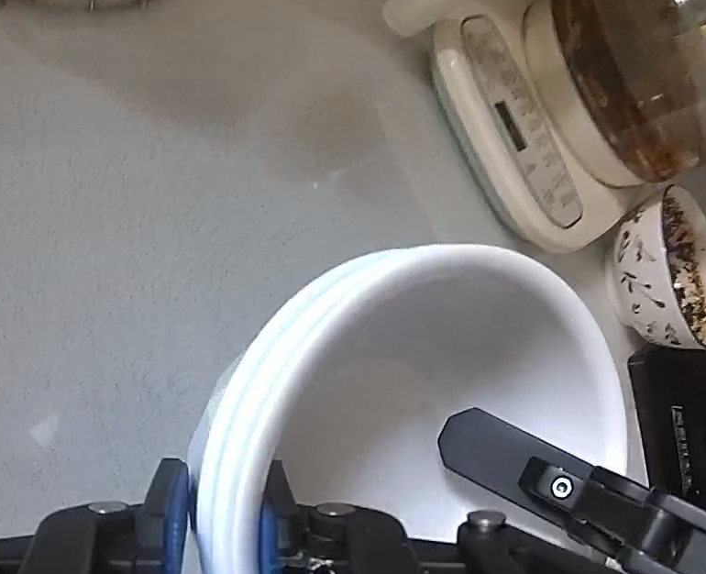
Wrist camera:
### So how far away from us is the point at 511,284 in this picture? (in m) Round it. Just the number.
0.16

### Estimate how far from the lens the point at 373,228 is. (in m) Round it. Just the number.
0.35

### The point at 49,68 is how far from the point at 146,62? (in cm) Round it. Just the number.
5

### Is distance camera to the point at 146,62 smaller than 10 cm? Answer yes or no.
No

